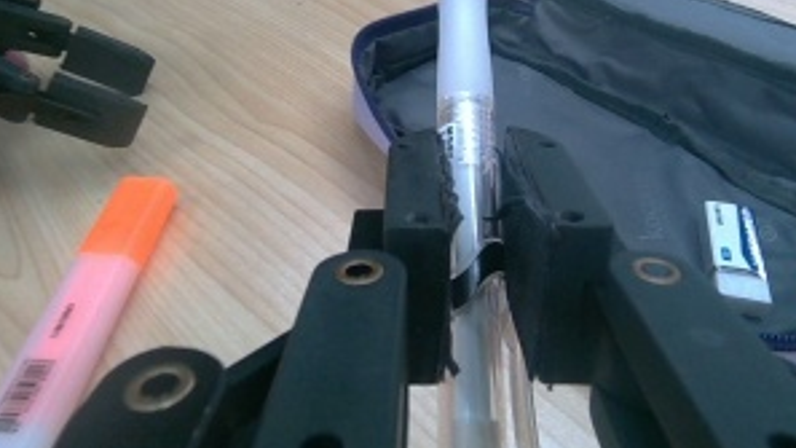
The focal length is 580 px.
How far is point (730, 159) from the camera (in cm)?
25.4
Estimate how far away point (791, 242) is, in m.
0.22
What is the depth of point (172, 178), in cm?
26.9
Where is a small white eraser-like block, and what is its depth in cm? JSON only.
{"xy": [741, 283], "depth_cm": 19.7}
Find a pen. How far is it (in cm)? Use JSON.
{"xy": [33, 403], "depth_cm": 18.0}
